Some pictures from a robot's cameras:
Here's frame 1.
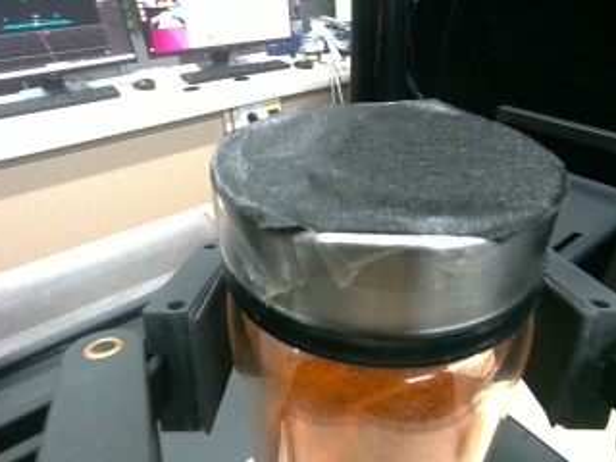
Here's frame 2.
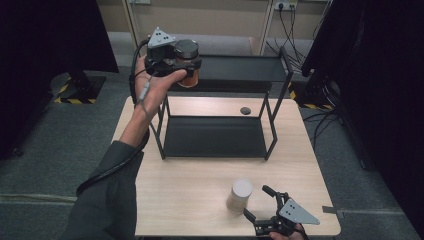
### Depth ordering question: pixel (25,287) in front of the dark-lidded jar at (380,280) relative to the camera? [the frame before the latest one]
No.

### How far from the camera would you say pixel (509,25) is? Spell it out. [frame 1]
One hundred three centimetres.

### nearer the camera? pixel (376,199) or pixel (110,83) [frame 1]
Pixel (376,199).

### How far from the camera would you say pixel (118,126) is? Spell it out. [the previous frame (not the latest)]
One hundred thirty-eight centimetres.

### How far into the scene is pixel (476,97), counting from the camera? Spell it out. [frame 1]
One hundred nineteen centimetres.

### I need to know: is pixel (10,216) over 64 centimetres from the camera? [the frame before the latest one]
Yes.

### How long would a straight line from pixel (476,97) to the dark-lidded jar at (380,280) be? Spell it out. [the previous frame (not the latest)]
One hundred twenty-nine centimetres.

